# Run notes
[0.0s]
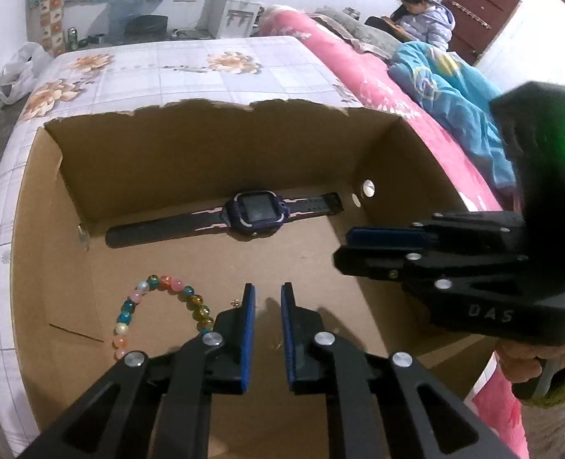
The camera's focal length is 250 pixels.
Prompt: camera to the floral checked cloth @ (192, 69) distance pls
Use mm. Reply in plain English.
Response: From the lens, the floral checked cloth @ (192, 69) is about 331 mm away.

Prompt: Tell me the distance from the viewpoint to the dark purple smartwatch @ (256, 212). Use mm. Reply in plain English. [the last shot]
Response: The dark purple smartwatch @ (256, 212) sits 218 mm from the camera.

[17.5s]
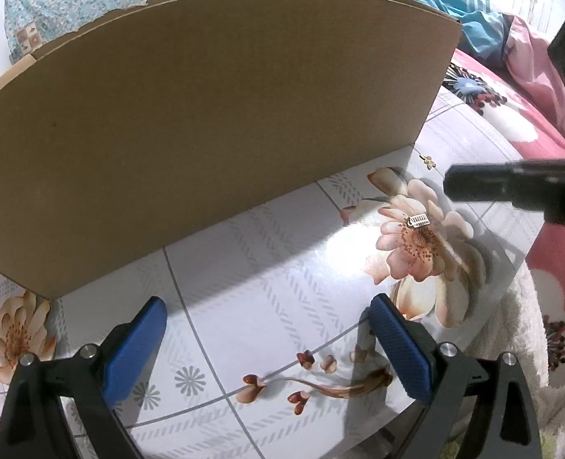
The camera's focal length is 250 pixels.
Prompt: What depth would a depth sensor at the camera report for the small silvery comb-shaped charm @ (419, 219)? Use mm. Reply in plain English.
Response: The distance from the camera to the small silvery comb-shaped charm @ (419, 219) is 143 mm.

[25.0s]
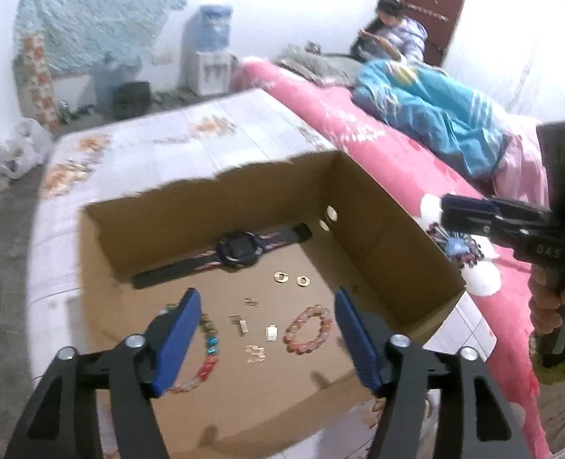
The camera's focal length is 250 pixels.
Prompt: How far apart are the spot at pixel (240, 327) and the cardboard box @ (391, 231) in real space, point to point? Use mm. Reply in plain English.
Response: Straight-line distance, the spot at pixel (240, 327) to the cardboard box @ (391, 231): 192 mm.

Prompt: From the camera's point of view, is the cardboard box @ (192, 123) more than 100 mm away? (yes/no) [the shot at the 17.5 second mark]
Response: No.

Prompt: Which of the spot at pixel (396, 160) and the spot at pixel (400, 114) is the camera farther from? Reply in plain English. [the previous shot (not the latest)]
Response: Given the spot at pixel (396, 160) and the spot at pixel (400, 114), the farther one from the lens is the spot at pixel (396, 160).

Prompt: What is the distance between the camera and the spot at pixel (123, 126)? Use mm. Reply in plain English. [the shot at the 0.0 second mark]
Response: The distance from the camera to the spot at pixel (123, 126) is 114 mm.

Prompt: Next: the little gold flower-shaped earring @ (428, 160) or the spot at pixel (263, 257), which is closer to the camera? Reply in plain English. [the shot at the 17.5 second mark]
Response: Measured from the camera, the closer of the little gold flower-shaped earring @ (428, 160) and the spot at pixel (263, 257) is the spot at pixel (263, 257).

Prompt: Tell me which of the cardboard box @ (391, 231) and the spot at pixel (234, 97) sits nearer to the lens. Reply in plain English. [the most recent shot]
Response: From the camera's viewpoint, the closer of the cardboard box @ (391, 231) and the spot at pixel (234, 97) is the cardboard box @ (391, 231).

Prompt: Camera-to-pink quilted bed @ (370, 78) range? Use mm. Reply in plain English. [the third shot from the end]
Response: The pink quilted bed @ (370, 78) lies at roughly 453 mm from the camera.

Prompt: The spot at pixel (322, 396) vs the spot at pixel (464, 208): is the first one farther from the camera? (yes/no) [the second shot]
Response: No.

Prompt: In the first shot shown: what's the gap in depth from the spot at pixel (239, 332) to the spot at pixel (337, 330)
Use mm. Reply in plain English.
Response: With the spot at pixel (239, 332) set to zero depth, the spot at pixel (337, 330) sits at 124 mm.

